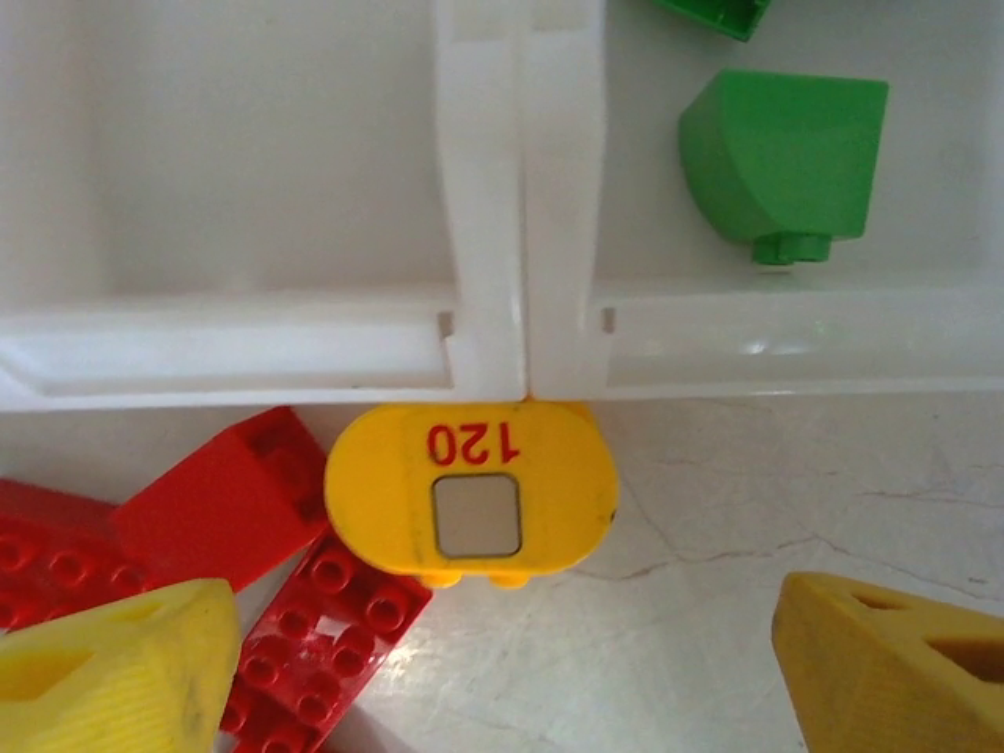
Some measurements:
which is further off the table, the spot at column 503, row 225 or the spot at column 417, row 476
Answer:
spot at column 503, row 225
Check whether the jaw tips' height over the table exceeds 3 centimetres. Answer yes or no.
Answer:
Yes
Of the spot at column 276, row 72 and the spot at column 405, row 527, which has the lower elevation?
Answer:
spot at column 276, row 72
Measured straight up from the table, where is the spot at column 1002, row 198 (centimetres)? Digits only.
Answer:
0.0
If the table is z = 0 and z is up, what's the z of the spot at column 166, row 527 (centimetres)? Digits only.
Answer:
3.1
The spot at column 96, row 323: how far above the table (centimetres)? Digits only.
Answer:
4.7
